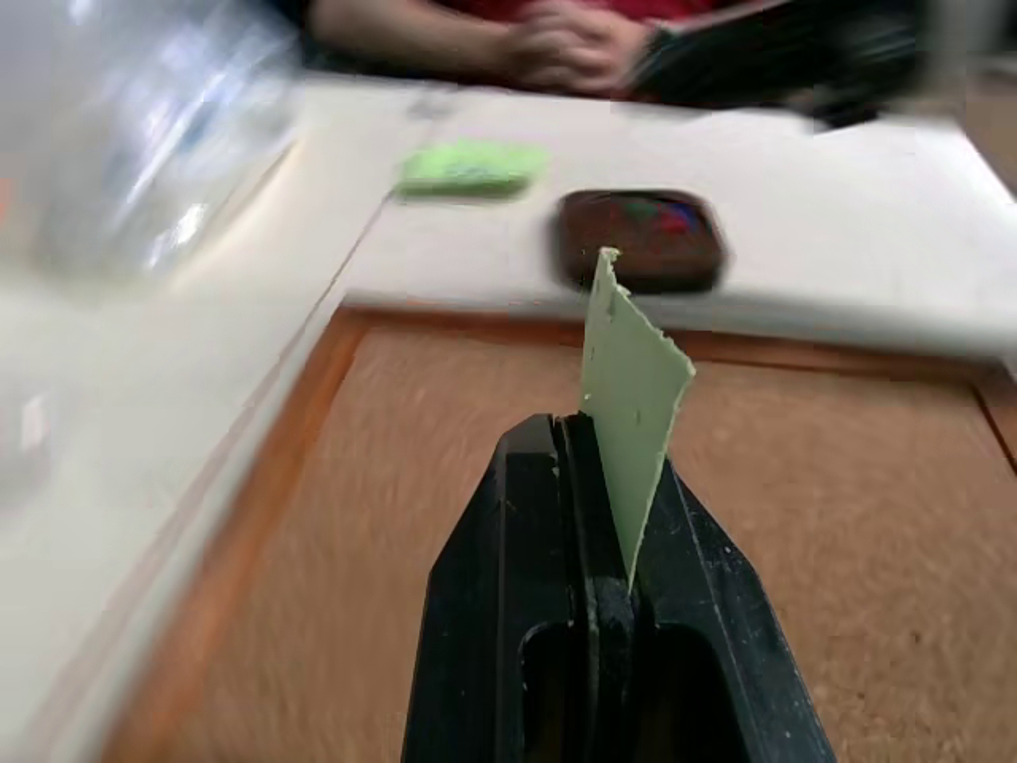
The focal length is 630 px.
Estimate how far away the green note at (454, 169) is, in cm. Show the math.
Physical size ≈ 9.2 cm
Edge pixels: (402, 169), (542, 169)
Size in pixels = 542 − 402 = 140 px
Distance = focal length × physical size / size in pixels = 630 × 9.2 / 140 = 41.4 cm
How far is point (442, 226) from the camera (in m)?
0.372
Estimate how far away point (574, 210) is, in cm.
36.0
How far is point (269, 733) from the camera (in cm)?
16.7
